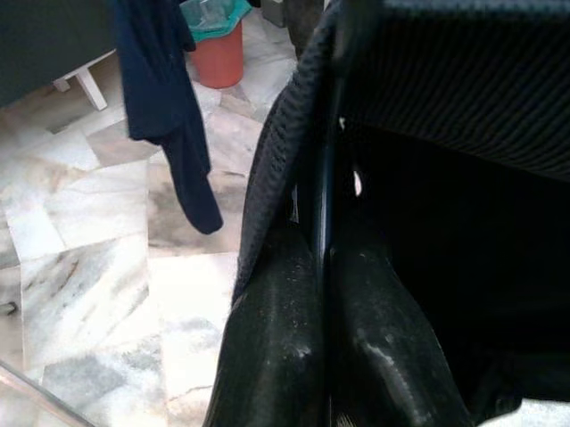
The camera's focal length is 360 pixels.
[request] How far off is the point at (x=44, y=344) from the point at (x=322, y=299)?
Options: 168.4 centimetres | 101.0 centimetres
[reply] 101.0 centimetres
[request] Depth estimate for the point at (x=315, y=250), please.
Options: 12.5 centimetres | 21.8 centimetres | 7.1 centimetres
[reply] 7.1 centimetres
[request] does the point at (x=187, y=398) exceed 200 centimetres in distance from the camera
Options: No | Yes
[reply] No
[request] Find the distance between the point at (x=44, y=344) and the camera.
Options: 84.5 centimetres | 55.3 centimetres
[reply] 84.5 centimetres
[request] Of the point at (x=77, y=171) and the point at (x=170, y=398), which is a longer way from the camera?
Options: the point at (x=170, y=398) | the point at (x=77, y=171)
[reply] the point at (x=77, y=171)
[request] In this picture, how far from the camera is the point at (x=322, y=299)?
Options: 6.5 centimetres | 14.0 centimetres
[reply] 6.5 centimetres
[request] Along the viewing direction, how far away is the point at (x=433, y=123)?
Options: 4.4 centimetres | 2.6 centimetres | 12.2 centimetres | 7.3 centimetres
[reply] 7.3 centimetres
